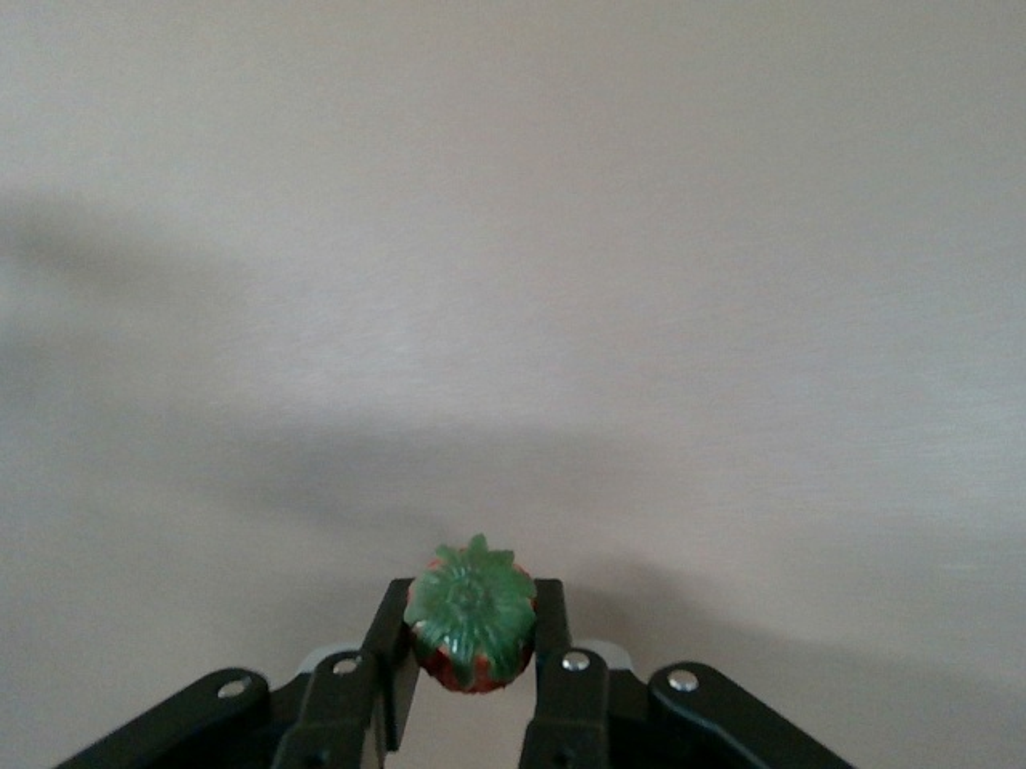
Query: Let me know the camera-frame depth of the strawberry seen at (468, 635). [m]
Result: 0.131 m.
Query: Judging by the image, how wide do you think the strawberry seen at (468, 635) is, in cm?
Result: 2.9 cm.
